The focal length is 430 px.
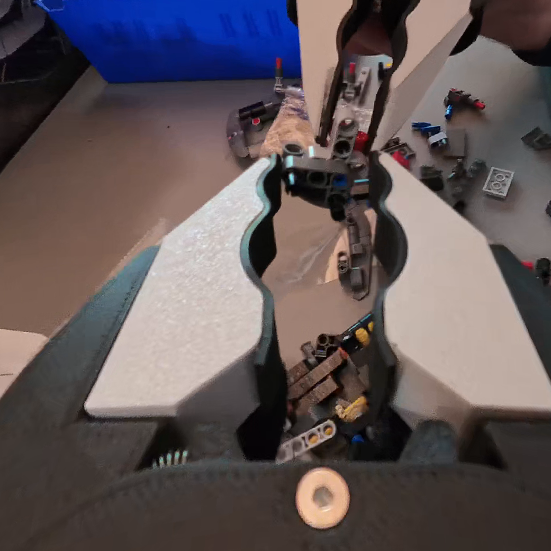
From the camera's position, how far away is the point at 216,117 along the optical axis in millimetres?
406

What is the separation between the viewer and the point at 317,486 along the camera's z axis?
0.06 m

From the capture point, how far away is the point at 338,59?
5.37 inches

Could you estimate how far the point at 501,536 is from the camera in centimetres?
4.9

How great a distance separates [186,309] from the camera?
0.271 ft

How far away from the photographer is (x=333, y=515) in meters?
0.06

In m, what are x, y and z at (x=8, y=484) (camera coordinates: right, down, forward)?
(-0.032, 0.025, 0.064)

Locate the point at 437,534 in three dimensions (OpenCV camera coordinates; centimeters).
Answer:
(1.8, 2.7, 5.0)

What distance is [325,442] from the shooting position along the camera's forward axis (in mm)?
224

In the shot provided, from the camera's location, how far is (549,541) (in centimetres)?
4.8

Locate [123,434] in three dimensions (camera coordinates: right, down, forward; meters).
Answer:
(-0.020, 0.021, 0.067)

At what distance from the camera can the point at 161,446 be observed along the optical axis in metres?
0.07
